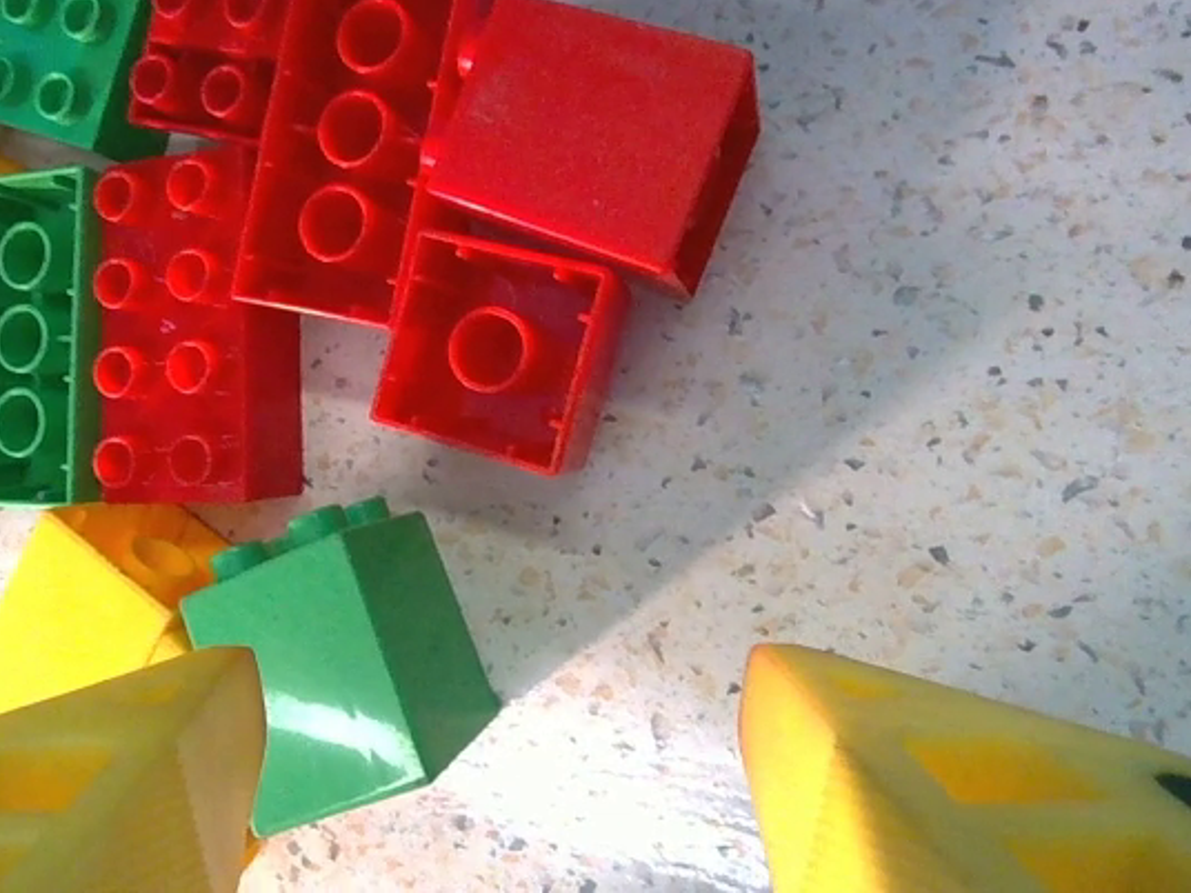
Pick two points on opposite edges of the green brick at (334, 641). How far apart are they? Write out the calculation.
Real span ≈ 4.2 cm
Edge pixels: (295, 524), (387, 796)
Apparent span = √((387 − 295)² + (796 − 524)²) = 287 px
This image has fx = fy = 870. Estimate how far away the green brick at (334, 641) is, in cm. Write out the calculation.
Distance from the camera = focal length × real span / apparent span = 870 × 4.2 / 287 = 12.7 cm
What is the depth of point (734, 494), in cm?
14.1
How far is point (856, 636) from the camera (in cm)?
13.4
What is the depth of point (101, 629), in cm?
14.2
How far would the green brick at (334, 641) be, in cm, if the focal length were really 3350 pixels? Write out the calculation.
Distance from the camera = focal length × real span / apparent span = 3350 × 4.2 / 287 = 49.0 cm
